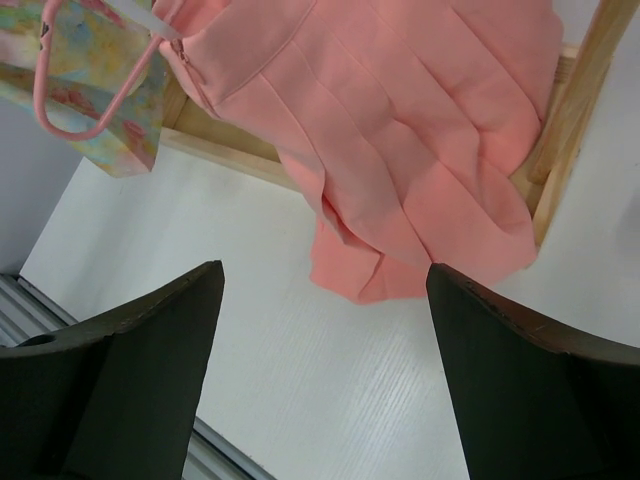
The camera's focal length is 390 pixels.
* **camera range to the point at <520, 105> (m):** 0.40
* **the point at <339, 129> z distance from camera (m):** 0.30
* **the point at <46, 161> depth value (m):** 0.68
* **the point at <132, 230> camera depth (m):** 0.63
* **the point at <84, 220> z-depth (m):** 0.68
